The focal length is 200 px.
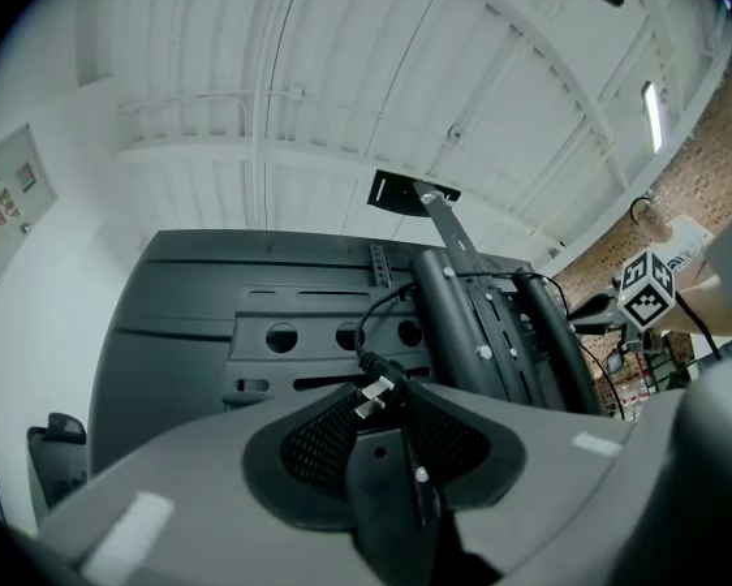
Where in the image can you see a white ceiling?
(354,86)

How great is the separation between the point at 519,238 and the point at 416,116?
2.306 m

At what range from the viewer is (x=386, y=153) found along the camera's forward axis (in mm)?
1332

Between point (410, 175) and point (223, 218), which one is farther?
point (223, 218)

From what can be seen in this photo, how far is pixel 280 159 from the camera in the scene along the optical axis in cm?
111.2

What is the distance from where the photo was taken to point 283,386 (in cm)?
15.0

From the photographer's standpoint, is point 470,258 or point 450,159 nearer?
point 470,258

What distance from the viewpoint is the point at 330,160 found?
118.6 cm

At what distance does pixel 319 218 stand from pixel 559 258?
381.2 centimetres

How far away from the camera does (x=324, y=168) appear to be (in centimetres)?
122.9

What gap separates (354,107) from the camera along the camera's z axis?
40.31 inches

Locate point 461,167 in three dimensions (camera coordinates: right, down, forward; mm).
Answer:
(848, -1131, 1464)

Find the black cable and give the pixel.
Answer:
(358,336)

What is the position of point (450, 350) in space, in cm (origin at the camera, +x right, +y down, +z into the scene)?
(7.8, 5.5, 17.0)

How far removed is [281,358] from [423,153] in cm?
176.8

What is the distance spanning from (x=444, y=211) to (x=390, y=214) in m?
1.601

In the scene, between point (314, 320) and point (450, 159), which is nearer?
point (314, 320)

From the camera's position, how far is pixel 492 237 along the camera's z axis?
229.1cm

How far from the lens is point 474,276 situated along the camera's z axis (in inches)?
11.29
